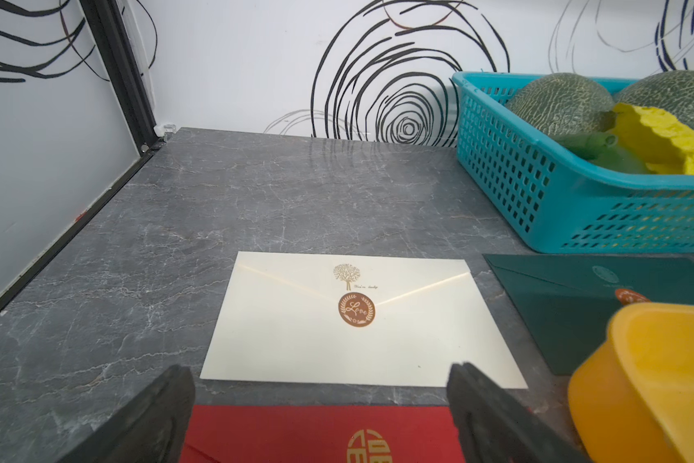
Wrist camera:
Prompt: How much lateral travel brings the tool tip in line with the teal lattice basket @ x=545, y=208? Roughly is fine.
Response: 21 cm right, approximately.

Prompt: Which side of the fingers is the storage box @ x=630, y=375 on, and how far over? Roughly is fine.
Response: About 15 cm right, I think.

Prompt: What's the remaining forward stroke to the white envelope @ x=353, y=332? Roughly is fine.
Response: 9 cm ahead.

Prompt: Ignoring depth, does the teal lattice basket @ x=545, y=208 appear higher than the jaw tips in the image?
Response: Yes.

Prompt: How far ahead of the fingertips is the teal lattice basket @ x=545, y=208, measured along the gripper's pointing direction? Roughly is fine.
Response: I'd say 17 cm.

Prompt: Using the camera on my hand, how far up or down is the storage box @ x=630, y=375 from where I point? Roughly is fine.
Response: A correction of 4 cm down.

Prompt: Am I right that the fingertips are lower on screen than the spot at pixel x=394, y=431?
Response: No.

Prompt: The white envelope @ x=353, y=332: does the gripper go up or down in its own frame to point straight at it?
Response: You'd move down.

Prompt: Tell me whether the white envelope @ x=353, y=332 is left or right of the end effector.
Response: Right, no doubt.

